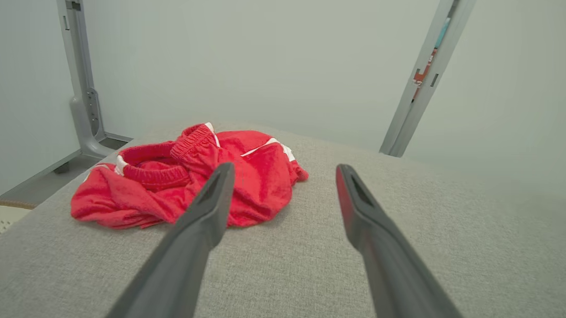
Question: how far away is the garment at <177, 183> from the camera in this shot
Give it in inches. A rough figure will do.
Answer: 11 in.

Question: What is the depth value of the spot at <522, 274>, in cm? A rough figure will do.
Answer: 27 cm.

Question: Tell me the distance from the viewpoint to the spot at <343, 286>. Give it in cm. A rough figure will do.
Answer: 23 cm.

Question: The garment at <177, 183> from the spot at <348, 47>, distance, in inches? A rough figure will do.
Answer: 23 in.

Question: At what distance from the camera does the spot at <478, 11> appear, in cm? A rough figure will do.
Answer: 61 cm.

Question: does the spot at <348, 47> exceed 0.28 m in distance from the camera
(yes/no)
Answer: Yes.

